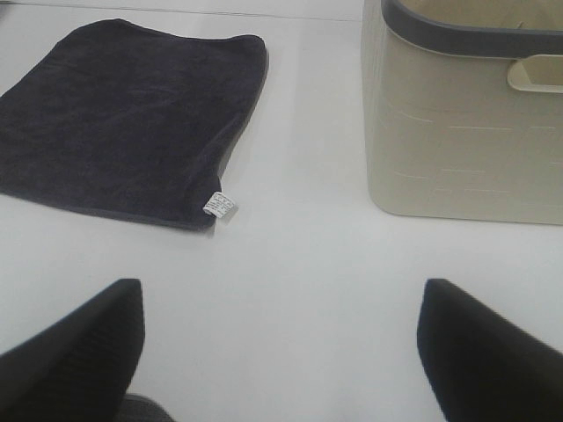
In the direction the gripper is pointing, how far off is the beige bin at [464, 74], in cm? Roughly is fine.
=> about 20 cm
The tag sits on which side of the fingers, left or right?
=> left
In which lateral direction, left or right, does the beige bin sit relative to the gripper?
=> right
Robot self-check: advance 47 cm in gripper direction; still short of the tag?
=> no
